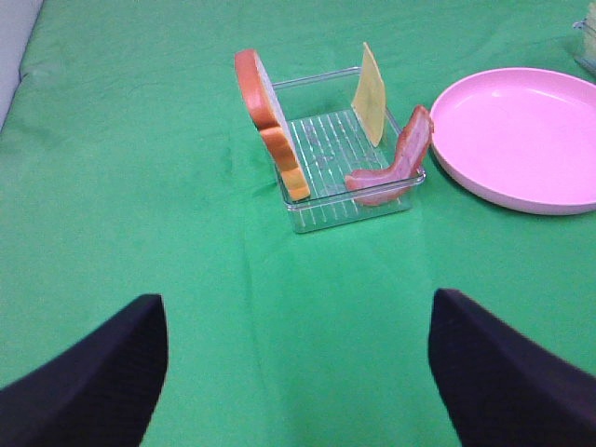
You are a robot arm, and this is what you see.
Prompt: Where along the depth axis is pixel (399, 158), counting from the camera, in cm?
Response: 45.2 centimeters.

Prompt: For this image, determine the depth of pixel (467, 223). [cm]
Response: 43.8 centimeters.

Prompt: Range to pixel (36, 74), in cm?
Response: 67.4 centimeters.

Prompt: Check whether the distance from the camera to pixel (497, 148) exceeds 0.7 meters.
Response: No.

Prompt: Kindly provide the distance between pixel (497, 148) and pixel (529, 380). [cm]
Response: 45.2 centimeters.

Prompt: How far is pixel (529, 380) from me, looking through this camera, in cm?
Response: 7.6 centimeters.

